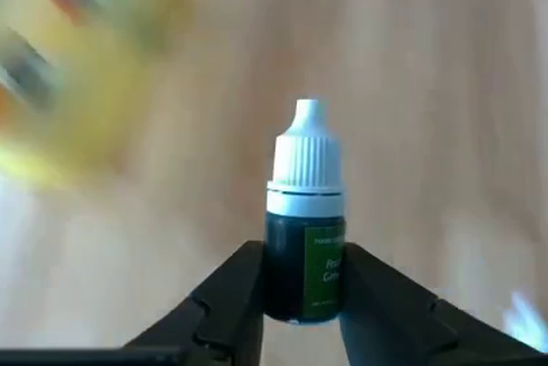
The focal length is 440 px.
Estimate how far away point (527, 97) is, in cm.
21.9
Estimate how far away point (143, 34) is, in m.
0.273
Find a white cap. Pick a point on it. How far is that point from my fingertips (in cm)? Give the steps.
Where the fingertips would meet: at (307, 266), depth: about 11.0 cm
White cap: at (305, 187), depth: about 9.3 cm
Ahead = object depth - fingertip depth = 9.3 - 11.0 = -1.7 cm
Right of the fingertips: about -0.2 cm
Down from the fingertips: about -2.0 cm
Straight-line distance = sqrt(ahead^2 + right^2 + down^2) = sqrt((-1.7)^2 + (-0.2)^2 + (-2.0)^2) = 2.6 cm
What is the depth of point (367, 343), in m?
0.082
